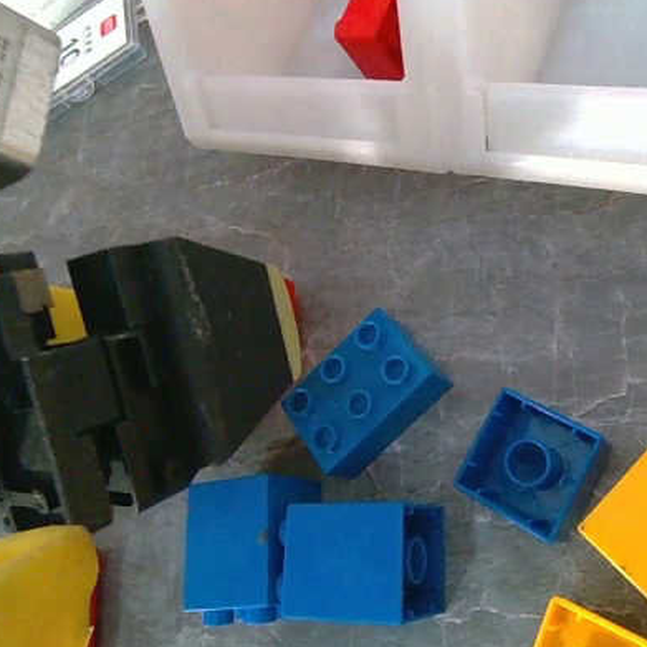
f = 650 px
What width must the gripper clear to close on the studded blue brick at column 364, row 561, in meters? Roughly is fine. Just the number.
0.03
